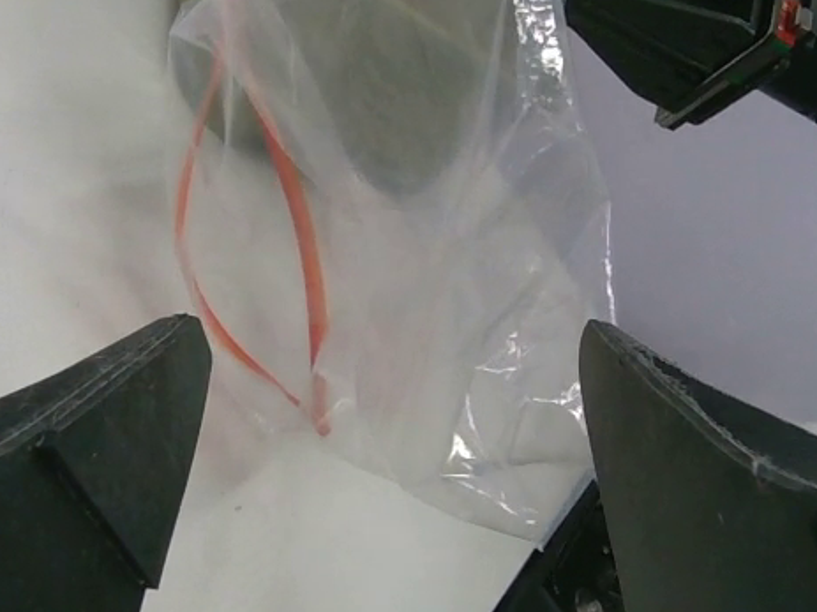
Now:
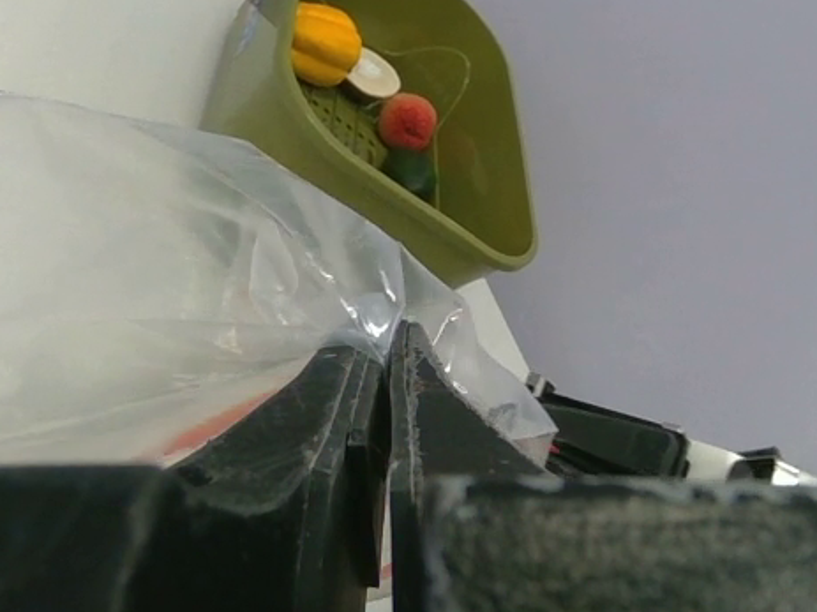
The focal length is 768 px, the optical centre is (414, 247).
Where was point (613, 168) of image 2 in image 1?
hidden
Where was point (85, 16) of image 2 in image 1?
out of view
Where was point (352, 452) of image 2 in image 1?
on the gripper
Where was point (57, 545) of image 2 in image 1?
on the gripper
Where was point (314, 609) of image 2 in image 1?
on the gripper
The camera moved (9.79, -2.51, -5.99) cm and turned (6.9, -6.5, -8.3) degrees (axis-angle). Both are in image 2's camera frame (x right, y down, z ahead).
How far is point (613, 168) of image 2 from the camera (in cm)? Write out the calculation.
In image 1: hidden, so can't triangulate
Depth: about 83.1 cm
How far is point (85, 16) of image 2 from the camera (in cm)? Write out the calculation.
In image 1: out of view, so can't triangulate
Depth: about 64.9 cm
